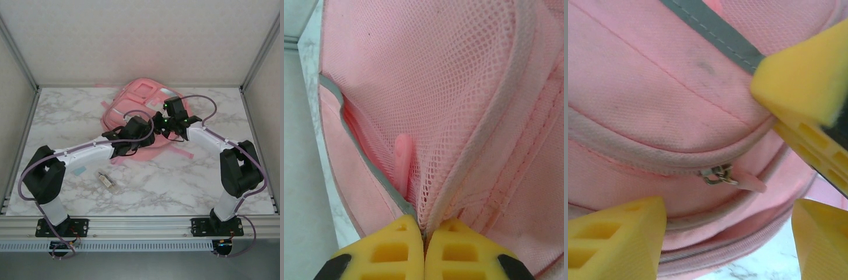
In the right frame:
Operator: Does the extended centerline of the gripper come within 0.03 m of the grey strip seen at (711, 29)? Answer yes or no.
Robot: No.
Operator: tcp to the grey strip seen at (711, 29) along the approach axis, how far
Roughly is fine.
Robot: Roughly 1 in.
